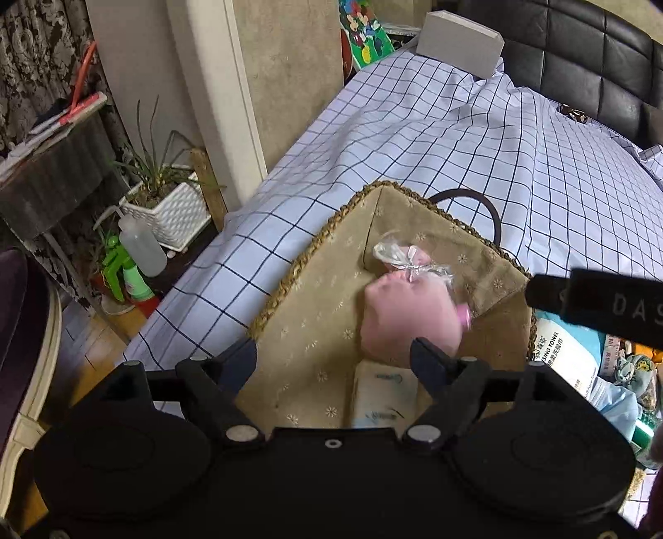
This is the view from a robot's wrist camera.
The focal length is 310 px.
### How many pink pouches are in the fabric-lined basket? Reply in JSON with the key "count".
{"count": 1}

### Depth reading at the bed at pixel column 456, row 145?
Roughly 44.6cm.

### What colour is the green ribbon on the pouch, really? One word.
White

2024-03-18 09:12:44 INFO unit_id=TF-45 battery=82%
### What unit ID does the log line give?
The unit ID in the log line is TF-45.

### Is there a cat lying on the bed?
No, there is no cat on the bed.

### Which object has the greater depth, the spot at pixel column 315, row 249 or pixel column 182, row 47?
Pixel column 182, row 47.

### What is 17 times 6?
17 times 6 is 102.

